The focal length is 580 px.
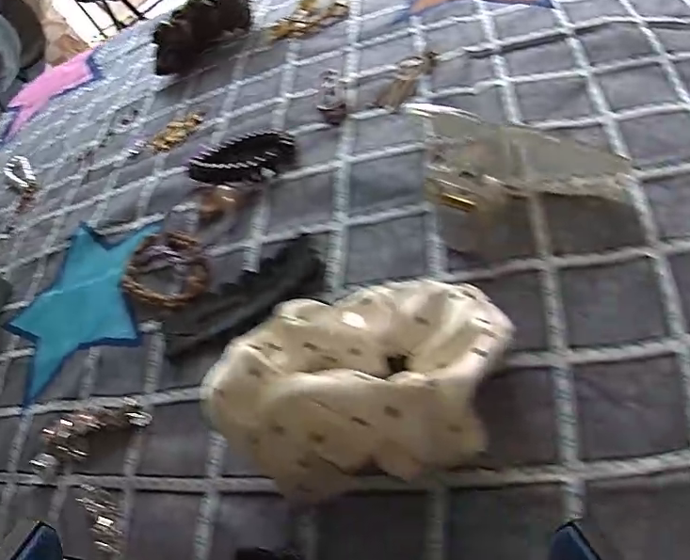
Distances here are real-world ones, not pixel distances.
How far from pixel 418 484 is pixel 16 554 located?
0.126 metres

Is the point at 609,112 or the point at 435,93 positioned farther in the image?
the point at 435,93

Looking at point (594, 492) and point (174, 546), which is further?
point (174, 546)

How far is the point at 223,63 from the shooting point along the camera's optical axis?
16.14 inches

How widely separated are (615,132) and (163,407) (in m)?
0.232

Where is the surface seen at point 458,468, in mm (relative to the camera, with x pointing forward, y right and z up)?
(174, 37, -59)

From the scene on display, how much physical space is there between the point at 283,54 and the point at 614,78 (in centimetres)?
22.1

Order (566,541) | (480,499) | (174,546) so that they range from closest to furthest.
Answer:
1. (566,541)
2. (480,499)
3. (174,546)

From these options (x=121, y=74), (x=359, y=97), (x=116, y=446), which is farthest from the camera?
(x=121, y=74)

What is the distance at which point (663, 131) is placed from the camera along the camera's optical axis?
22.3cm

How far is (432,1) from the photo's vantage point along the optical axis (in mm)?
355

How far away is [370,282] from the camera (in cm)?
23.2

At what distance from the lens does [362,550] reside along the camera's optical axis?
16.9cm

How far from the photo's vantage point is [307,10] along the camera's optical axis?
0.407 meters

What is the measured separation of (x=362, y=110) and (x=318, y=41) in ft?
0.340

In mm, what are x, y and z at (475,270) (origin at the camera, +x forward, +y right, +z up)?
(217, 50, 4)

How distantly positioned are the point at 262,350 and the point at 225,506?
65mm

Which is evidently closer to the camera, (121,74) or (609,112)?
(609,112)

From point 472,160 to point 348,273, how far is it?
6.9 centimetres

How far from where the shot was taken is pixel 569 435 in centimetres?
16.7

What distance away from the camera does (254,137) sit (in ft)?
1.029

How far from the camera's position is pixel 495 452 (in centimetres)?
17.3

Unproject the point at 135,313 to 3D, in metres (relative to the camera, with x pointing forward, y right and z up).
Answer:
(0.278, -0.105, -0.015)
